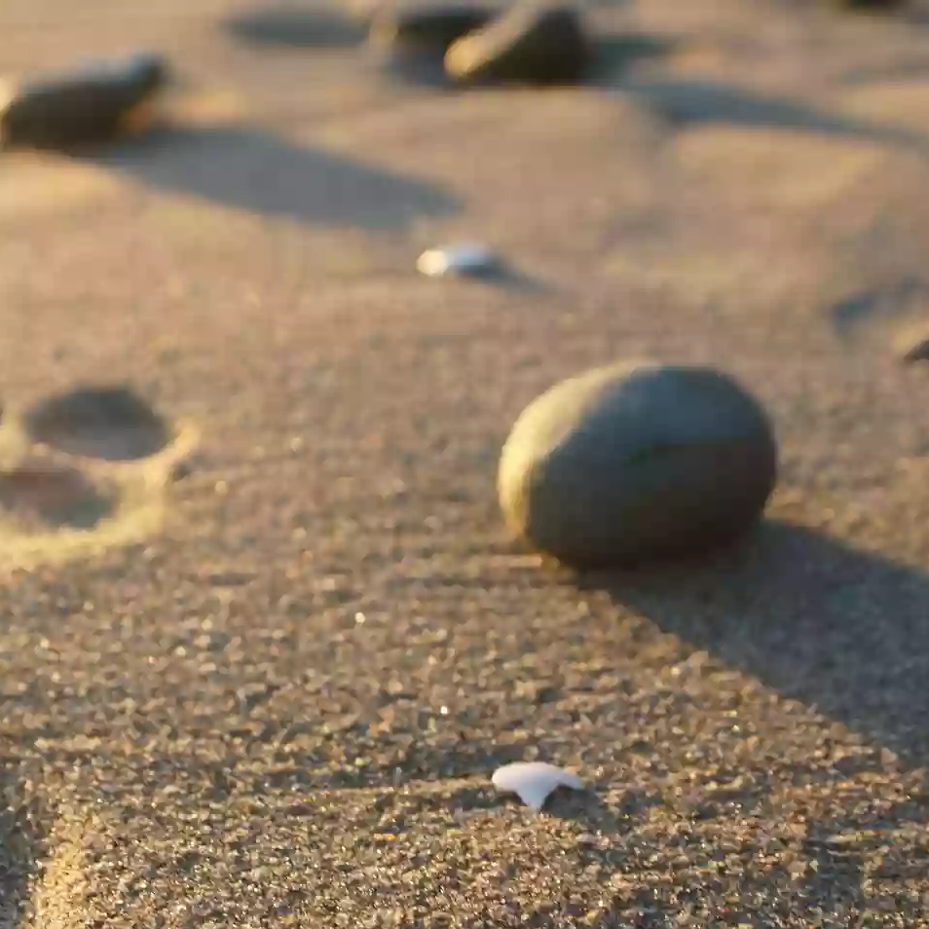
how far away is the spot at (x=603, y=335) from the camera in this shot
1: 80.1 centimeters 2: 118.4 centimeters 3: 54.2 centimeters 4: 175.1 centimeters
3: 54.2 centimeters
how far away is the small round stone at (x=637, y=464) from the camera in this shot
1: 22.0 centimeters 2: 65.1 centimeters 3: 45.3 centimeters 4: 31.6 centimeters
3: 45.3 centimeters
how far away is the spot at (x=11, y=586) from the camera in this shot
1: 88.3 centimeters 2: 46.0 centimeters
2: 46.0 centimeters
